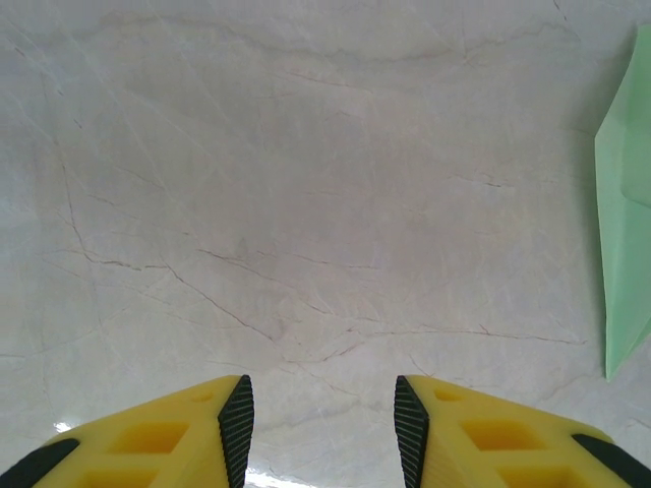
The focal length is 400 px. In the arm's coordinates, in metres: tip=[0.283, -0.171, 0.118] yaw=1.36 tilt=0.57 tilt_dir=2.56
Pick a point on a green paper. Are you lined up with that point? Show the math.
Green paper: pixel (623, 142)
Where the gripper would land: (273, 333)
Offset right in the image ≈ 0.204 m
Offset up in the image ≈ 0.103 m
Image right, in the arm's axes = (cos(yaw), sin(yaw)) = (cos(1.36), sin(1.36)) = (0.209, 0.978)
Image up, in the arm's axes = (-sin(yaw), cos(yaw)) = (-0.978, 0.209)
Move = offset right × image right + offset up × image up = 0.204 × (0.209, 0.978) + 0.103 × (-0.978, 0.209) = (-0.058, 0.221) m
Goal = tip + move = (0.283, -0.171) + (-0.058, 0.221) = (0.225, 0.050) m
Distance to move = √((-0.058)² + 0.221²) = 0.228 m
Lined up (within 0.02 m)? 0.228 ≥ 0.02, so no
